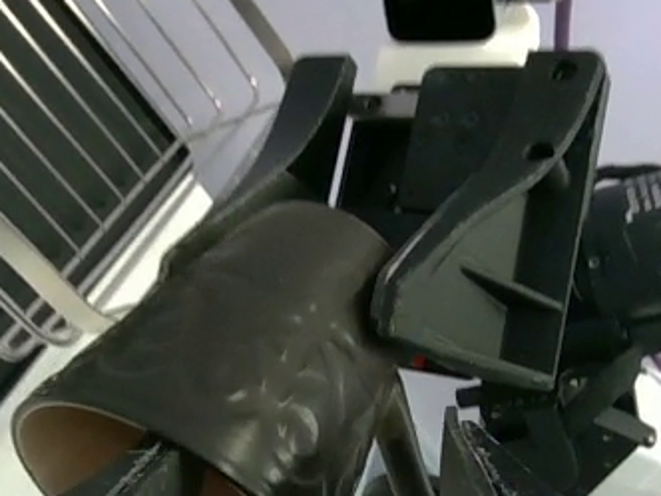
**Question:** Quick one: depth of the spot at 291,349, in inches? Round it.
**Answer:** 6 in

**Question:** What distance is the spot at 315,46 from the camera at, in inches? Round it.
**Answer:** 25 in

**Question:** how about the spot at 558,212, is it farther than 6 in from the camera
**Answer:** Yep

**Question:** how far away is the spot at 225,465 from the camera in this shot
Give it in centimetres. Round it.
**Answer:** 12 cm

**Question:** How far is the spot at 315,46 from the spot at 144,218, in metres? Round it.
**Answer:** 0.22 m

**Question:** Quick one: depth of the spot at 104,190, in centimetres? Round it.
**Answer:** 48 cm

